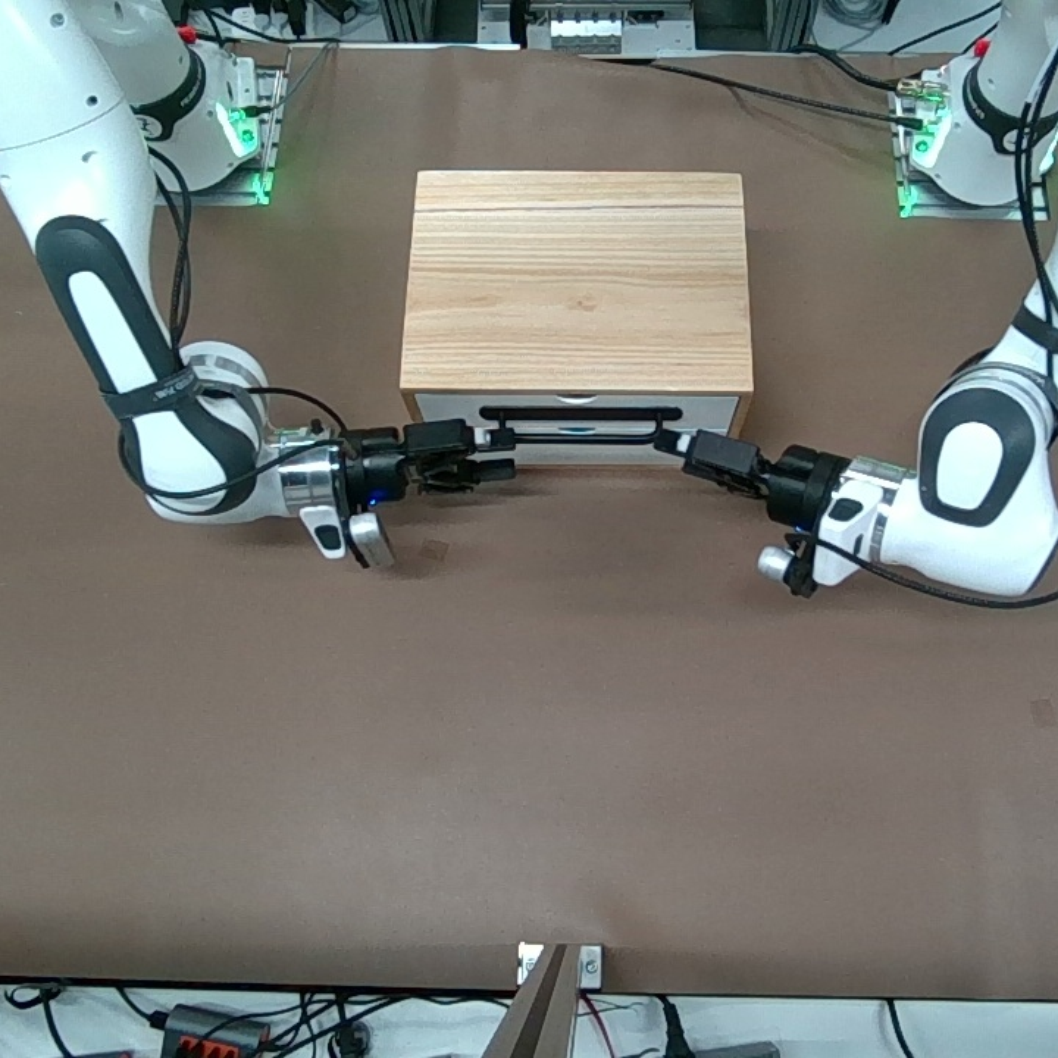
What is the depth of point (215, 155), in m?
1.25
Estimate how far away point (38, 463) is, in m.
1.15
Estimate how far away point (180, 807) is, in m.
1.02
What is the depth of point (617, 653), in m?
1.07
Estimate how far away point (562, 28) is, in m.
2.22
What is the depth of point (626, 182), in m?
1.01
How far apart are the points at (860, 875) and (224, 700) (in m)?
0.70
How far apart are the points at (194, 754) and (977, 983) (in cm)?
84.4
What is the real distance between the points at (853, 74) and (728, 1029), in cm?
120.8
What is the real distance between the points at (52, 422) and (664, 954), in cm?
93.5
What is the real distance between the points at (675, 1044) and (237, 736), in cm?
55.1
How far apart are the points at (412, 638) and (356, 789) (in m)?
0.17
